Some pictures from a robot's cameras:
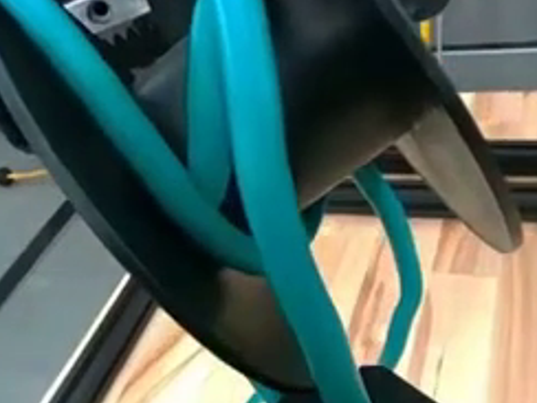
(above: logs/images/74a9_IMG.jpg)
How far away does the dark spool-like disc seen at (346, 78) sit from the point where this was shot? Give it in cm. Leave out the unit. 10.8
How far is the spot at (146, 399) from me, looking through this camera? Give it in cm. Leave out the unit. 43.5
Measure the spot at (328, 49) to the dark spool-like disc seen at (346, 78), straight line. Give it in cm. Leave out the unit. 0.5
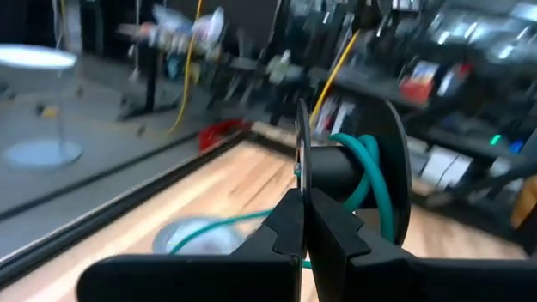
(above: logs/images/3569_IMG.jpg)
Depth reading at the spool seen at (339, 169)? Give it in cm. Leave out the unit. 13.0
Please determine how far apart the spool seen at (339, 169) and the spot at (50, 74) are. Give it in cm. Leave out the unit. 429.9
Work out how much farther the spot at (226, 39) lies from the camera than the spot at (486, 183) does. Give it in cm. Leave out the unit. 300.1
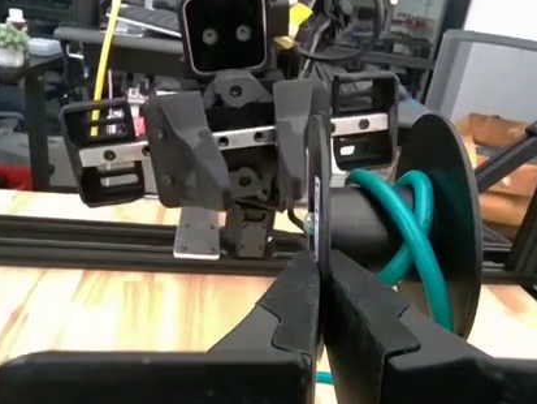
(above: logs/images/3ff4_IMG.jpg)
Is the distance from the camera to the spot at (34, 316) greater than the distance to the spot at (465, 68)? no
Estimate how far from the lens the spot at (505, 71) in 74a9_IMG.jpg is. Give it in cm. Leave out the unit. 225.3
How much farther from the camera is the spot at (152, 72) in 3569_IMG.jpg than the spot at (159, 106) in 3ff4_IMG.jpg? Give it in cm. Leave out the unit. 265.3
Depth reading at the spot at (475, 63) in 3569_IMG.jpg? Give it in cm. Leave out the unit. 60.0
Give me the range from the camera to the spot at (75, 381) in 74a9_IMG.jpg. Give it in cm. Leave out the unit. 43.7
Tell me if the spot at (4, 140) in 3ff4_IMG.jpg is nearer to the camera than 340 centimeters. yes
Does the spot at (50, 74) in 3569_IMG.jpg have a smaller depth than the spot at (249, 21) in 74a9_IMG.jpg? no
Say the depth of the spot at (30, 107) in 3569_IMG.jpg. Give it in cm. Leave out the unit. 248.4
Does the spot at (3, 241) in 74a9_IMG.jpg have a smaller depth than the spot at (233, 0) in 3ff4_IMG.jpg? no
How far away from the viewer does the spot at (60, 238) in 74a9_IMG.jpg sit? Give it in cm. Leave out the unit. 208.2
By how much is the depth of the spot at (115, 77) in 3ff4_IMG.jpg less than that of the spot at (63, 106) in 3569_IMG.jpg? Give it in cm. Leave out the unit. 187.9
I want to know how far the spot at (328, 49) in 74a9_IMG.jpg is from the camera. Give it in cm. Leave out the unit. 10.8
